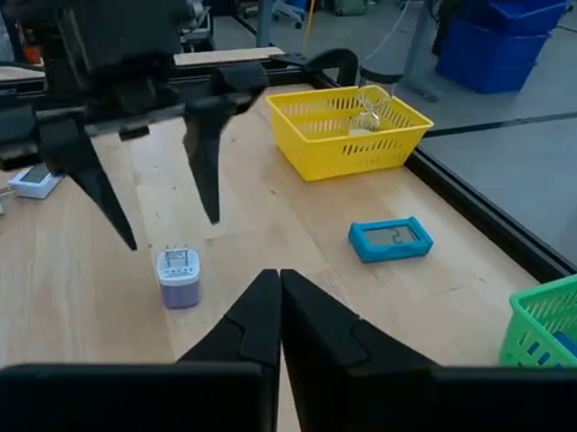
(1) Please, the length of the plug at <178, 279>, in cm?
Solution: 4.4
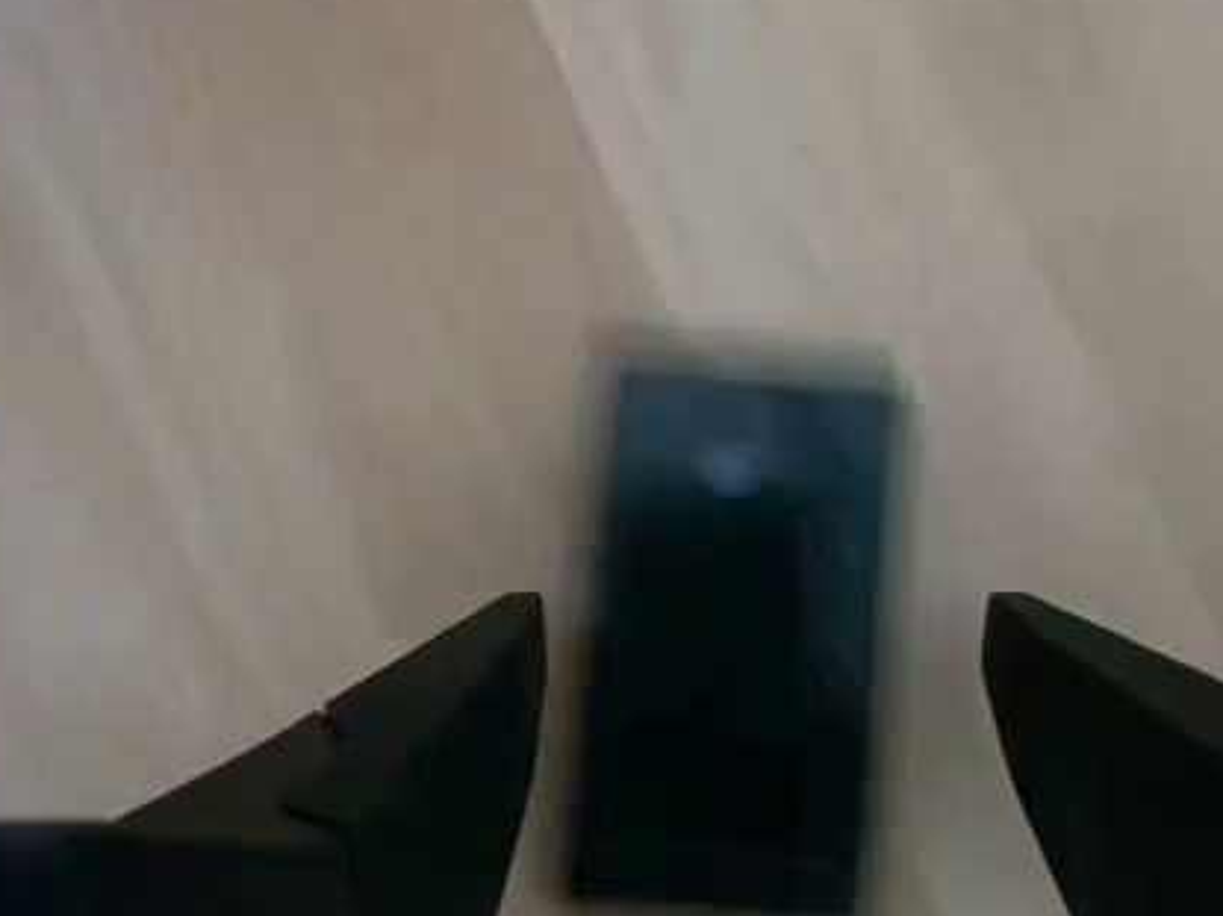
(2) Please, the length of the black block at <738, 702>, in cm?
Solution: 6.7
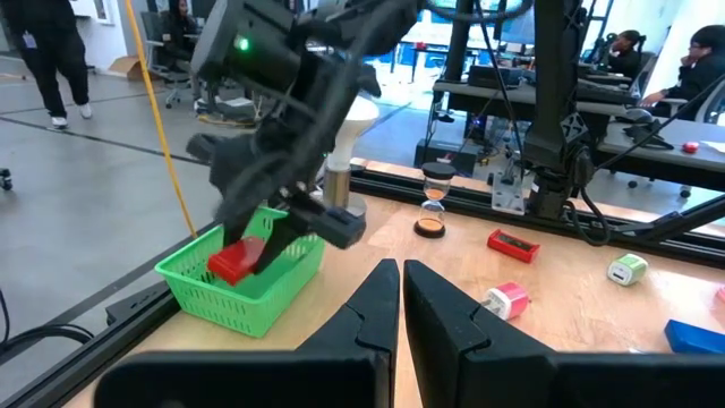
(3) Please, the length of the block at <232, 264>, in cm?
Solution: 5.7
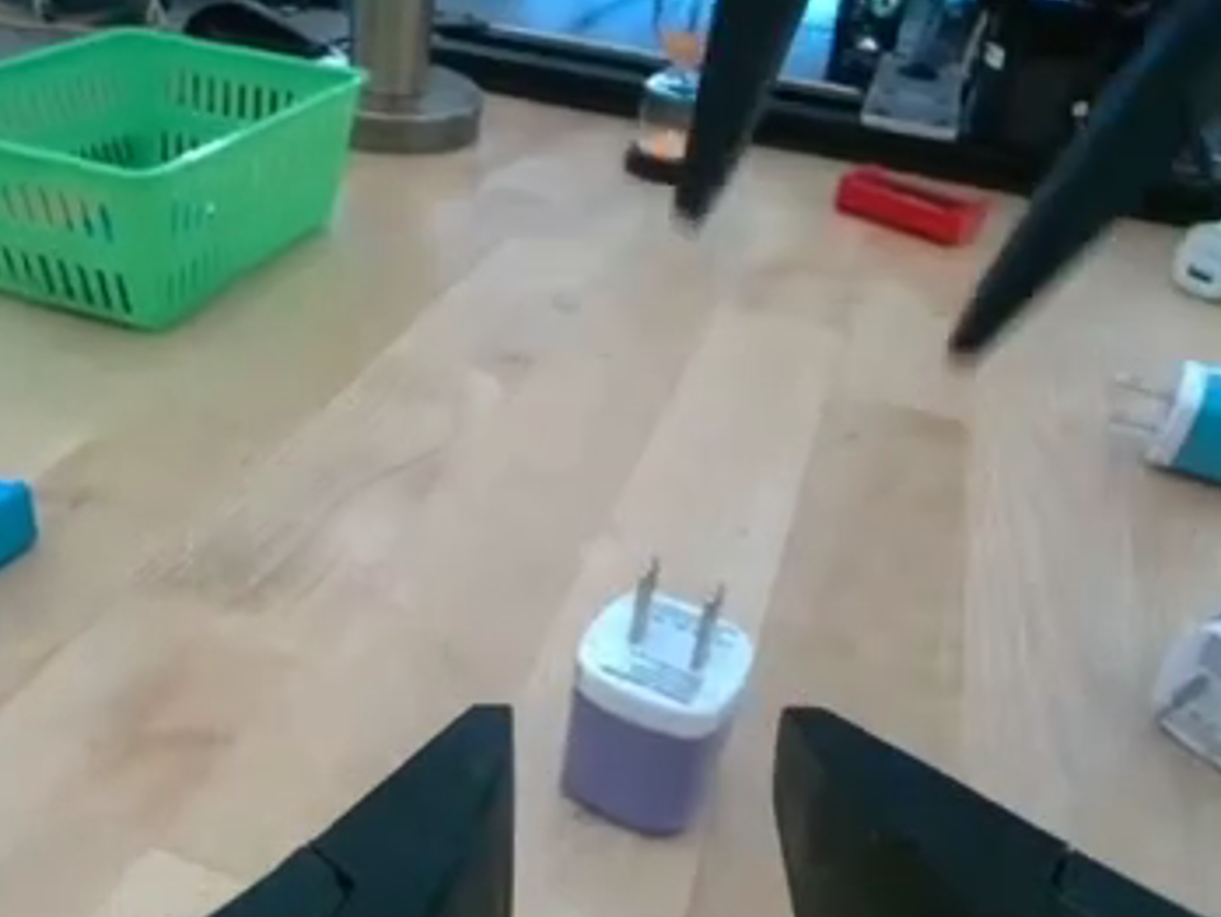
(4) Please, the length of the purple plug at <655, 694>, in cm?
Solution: 4.4
